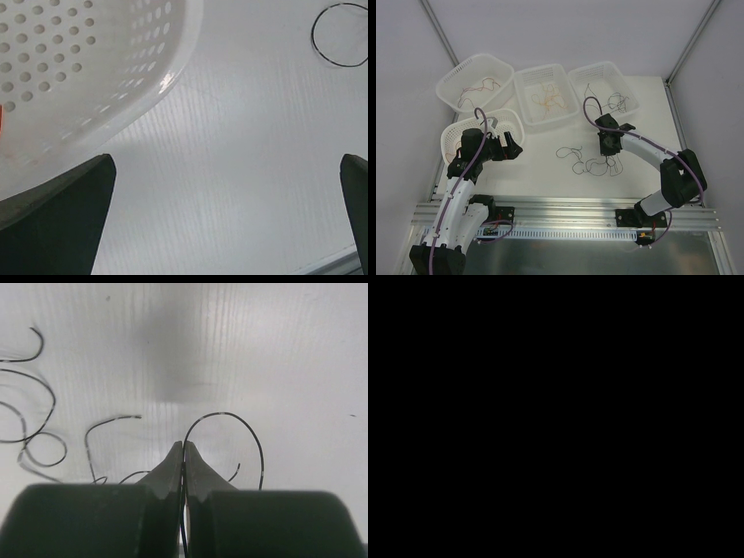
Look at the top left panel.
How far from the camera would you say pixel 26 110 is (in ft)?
0.846

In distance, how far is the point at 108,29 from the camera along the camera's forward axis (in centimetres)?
27.1

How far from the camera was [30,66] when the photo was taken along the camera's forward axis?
0.258 m

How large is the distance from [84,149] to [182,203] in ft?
0.412

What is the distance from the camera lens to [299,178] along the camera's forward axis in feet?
1.093

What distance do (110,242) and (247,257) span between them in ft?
0.369

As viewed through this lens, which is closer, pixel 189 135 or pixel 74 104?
pixel 74 104

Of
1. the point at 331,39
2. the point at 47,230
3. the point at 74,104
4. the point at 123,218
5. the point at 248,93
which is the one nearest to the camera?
the point at 47,230

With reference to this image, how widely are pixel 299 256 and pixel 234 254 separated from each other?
2.58 inches

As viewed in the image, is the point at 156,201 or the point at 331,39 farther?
the point at 331,39

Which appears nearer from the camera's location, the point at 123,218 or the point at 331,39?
the point at 123,218

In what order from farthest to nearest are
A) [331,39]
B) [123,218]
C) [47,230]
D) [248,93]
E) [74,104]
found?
[331,39] → [248,93] → [123,218] → [74,104] → [47,230]

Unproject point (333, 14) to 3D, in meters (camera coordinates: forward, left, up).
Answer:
(0.336, -0.136, 0.113)

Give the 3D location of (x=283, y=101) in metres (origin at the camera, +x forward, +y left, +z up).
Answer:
(0.323, -0.085, 0.030)

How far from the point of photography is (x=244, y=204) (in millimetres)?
317

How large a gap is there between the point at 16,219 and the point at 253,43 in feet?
0.846

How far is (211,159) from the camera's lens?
12.00 inches

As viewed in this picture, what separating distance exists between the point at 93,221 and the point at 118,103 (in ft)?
0.280

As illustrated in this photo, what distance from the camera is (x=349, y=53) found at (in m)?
0.344

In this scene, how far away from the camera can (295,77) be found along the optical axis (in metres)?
0.326

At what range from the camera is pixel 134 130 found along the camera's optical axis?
284 mm

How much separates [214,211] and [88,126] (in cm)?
14.5

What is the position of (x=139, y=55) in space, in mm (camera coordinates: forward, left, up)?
(243, 27, 51)
